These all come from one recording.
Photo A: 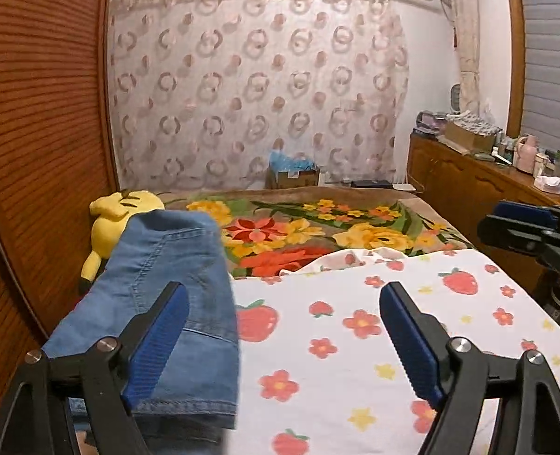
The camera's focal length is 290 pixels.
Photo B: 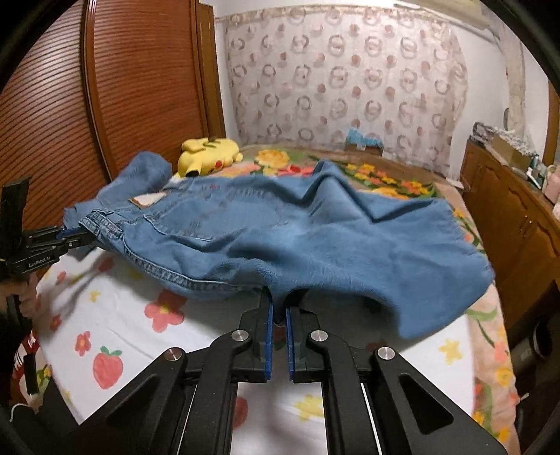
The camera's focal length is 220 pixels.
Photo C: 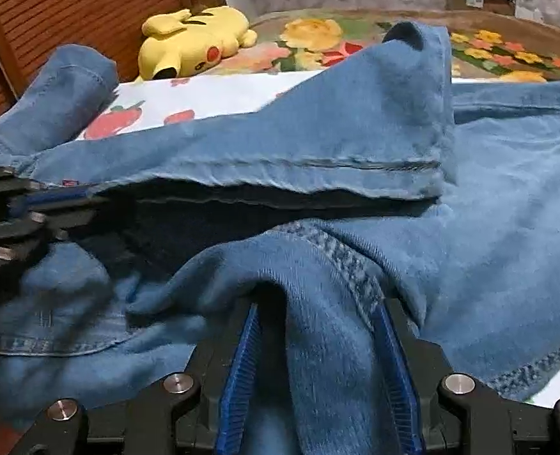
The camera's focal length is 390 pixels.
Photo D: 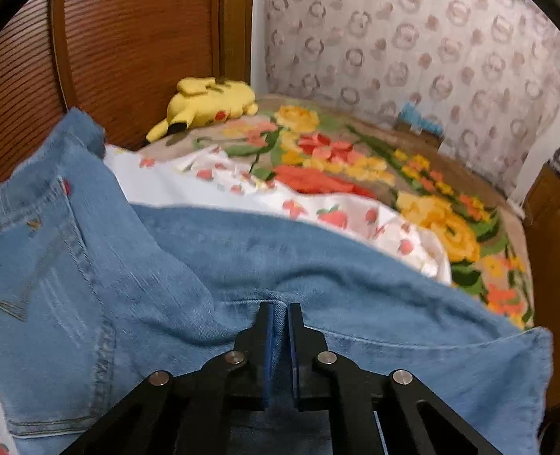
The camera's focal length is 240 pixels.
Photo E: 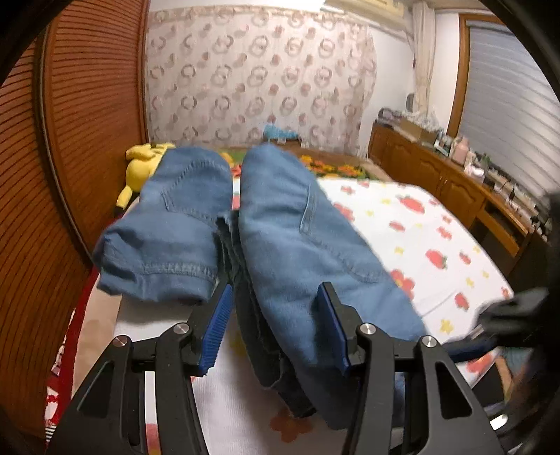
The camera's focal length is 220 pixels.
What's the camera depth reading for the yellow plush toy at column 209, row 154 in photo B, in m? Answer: 1.02m or so.
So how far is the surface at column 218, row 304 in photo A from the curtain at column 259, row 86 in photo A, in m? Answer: I get 1.90m.
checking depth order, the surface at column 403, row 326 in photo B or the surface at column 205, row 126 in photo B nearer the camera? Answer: The surface at column 403, row 326 in photo B is closest.
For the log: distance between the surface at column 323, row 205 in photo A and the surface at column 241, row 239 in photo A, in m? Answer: ~0.47m
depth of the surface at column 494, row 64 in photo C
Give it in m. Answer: Maybe 0.81m.
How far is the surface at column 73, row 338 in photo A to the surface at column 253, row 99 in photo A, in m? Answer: ~1.97m
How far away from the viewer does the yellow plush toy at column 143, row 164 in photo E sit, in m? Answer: 0.76m or so.
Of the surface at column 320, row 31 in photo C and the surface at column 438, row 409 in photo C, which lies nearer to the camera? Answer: That would be the surface at column 438, row 409 in photo C.
